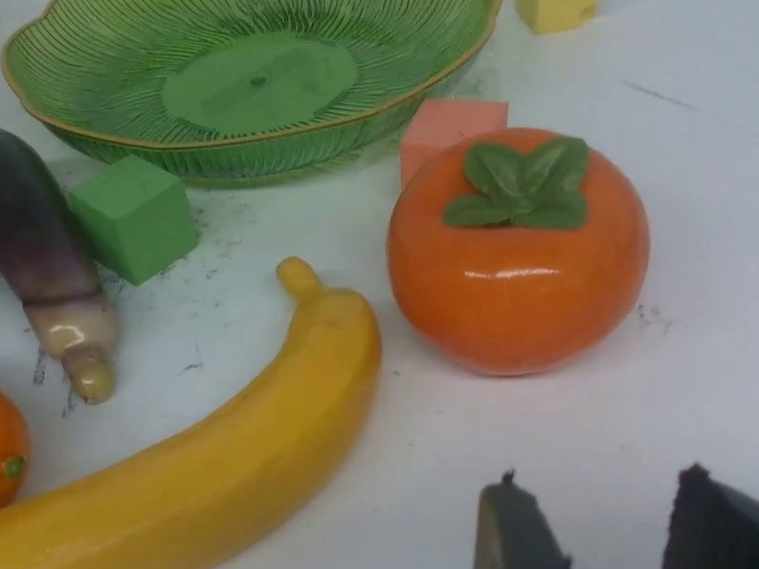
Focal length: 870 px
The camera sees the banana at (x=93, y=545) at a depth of 8.8 in.
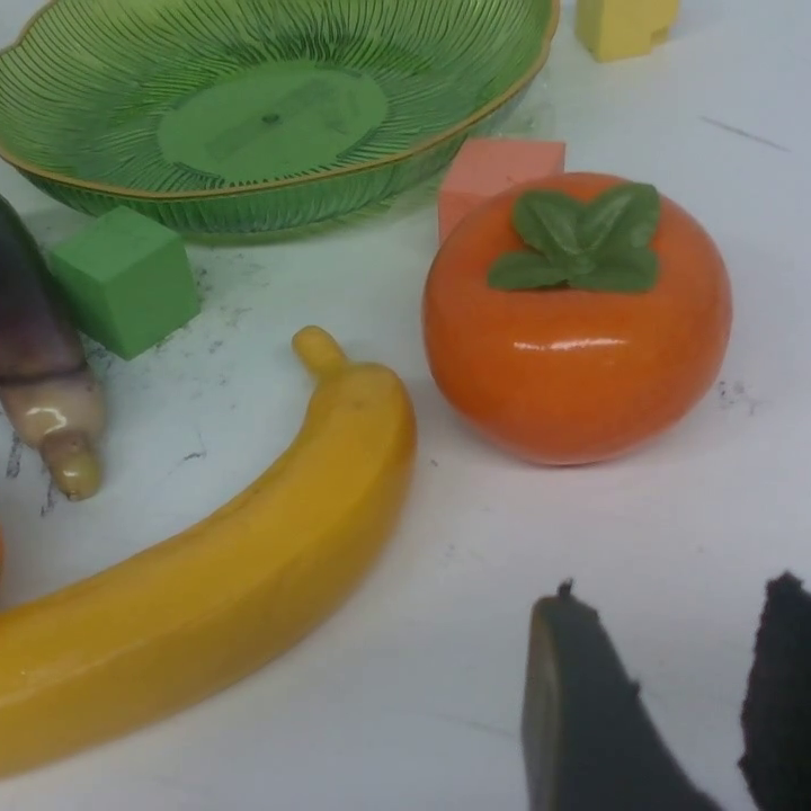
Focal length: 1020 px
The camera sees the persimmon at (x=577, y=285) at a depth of 10.3 in.
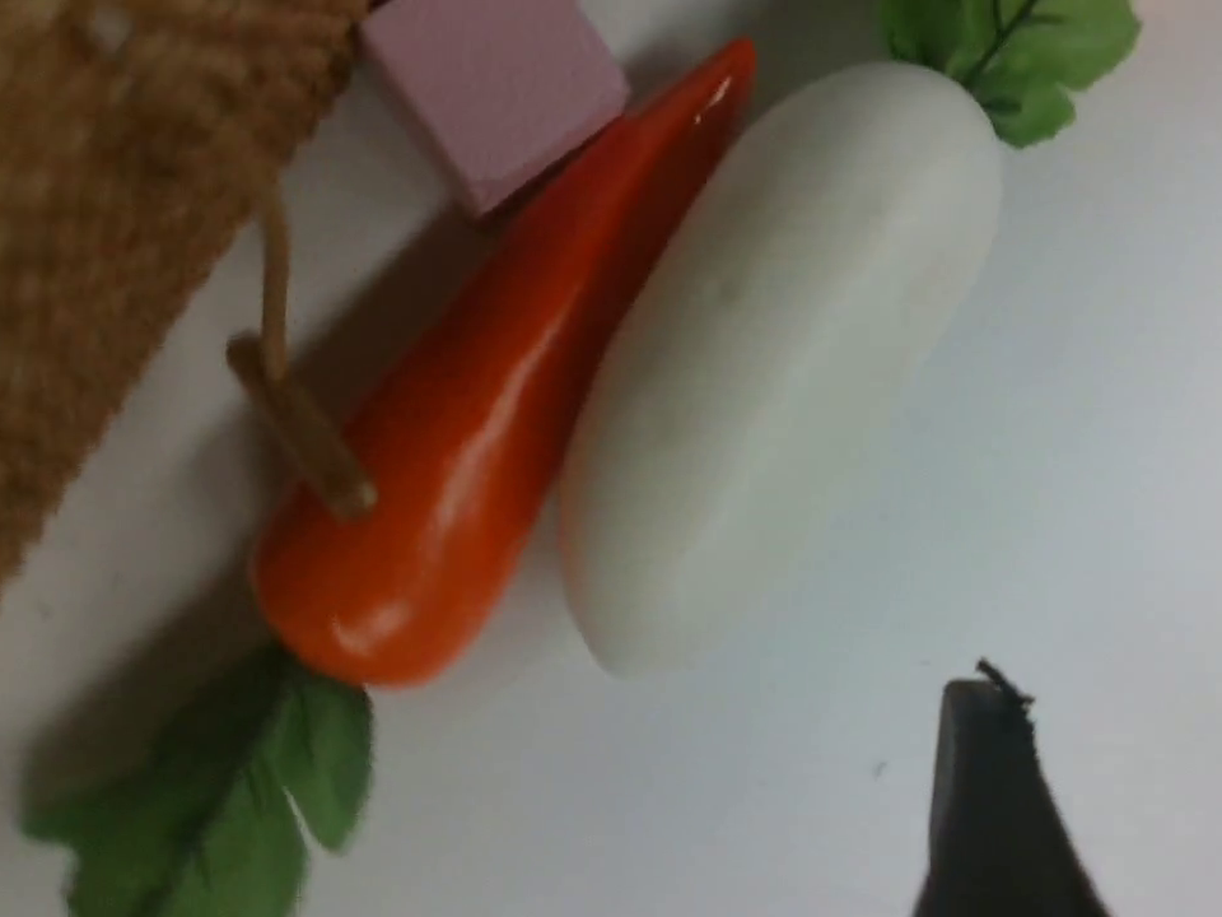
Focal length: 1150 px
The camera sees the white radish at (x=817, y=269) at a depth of 7.5 in.
